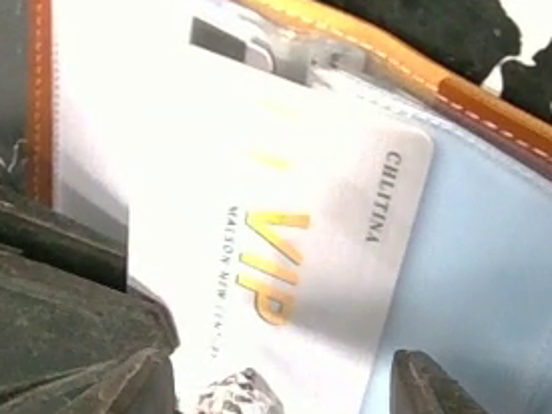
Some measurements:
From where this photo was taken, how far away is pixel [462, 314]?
approx. 14.0 centimetres
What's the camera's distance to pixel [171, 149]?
approx. 16.6 centimetres
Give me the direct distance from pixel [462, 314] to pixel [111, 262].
approx. 7.9 centimetres
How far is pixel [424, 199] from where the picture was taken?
approx. 13.8 centimetres
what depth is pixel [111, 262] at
approx. 18.4 centimetres
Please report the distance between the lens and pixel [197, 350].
approx. 17.9 centimetres
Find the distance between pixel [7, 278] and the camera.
approx. 16.2 centimetres
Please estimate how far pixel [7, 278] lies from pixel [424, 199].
approx. 7.8 centimetres
